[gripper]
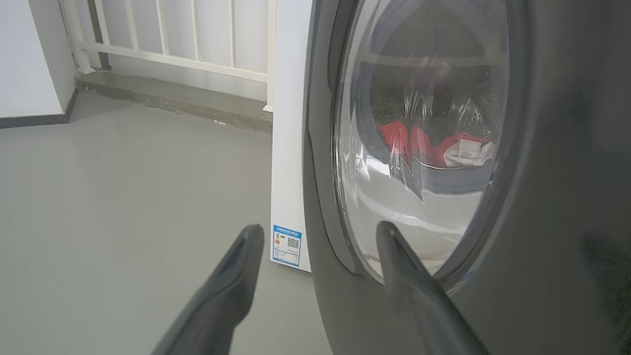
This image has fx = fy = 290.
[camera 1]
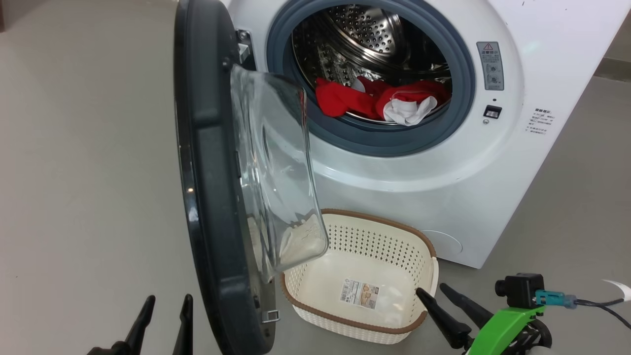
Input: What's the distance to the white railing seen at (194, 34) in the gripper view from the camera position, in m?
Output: ~1.33 meters.
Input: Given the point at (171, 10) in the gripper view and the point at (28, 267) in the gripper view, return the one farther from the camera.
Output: The point at (171, 10) in the gripper view.
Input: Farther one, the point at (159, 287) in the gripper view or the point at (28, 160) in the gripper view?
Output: The point at (28, 160) in the gripper view.
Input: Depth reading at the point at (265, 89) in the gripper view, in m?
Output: ~1.47 meters.
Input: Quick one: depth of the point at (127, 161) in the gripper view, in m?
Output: ~1.12 meters.
